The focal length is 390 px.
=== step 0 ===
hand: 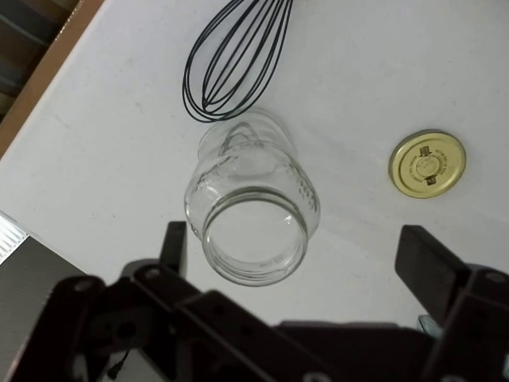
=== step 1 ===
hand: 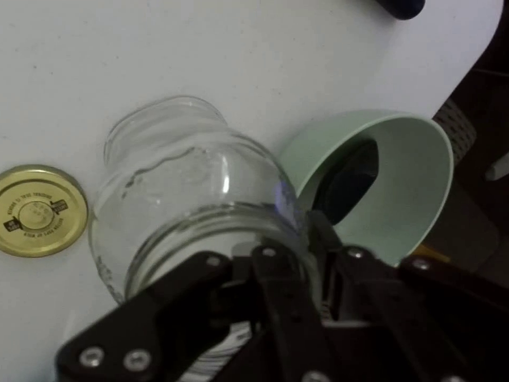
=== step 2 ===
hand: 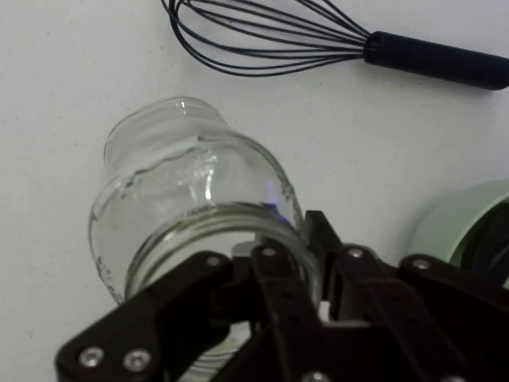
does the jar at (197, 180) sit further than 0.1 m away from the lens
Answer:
yes
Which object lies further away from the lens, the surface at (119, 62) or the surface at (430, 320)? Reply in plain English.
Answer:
Comparing the surface at (430, 320) and the surface at (119, 62), the more distant object is the surface at (119, 62).
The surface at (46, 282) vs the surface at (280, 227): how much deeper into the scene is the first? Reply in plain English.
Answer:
The extra depth of the surface at (46, 282) over the surface at (280, 227) is 0.113 m.
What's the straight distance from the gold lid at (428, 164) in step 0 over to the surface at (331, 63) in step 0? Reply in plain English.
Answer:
The Euclidean distance from the gold lid at (428, 164) in step 0 to the surface at (331, 63) in step 0 measures 0.130 m.
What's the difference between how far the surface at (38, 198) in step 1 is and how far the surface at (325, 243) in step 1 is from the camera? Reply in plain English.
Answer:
The surface at (38, 198) in step 1 is farther from the camera than the surface at (325, 243) in step 1 by 0.090 m.
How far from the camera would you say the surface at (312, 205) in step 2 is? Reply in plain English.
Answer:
The distance between the lens and the surface at (312, 205) in step 2 is 0.305 m.
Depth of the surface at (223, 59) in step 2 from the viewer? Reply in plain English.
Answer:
Seen from the camera, the surface at (223, 59) in step 2 lies at a depth of 0.264 m.
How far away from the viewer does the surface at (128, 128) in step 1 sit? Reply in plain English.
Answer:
The distance between the lens and the surface at (128, 128) in step 1 is 0.241 m.
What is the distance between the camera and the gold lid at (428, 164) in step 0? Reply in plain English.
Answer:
The distance between the camera and the gold lid at (428, 164) in step 0 comes out to 0.371 m.
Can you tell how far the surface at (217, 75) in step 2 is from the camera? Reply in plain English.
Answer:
Relative to the camera, the surface at (217, 75) in step 2 sits at a depth of 0.265 m.
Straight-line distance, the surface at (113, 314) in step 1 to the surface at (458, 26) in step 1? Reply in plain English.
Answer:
The surface at (113, 314) in step 1 and the surface at (458, 26) in step 1 are 0.362 m apart.
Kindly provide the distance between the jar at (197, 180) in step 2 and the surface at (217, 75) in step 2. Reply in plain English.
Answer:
The segment joining the jar at (197, 180) in step 2 and the surface at (217, 75) in step 2 has a length of 0.127 m.
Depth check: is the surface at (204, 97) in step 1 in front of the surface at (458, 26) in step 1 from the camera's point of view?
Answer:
yes
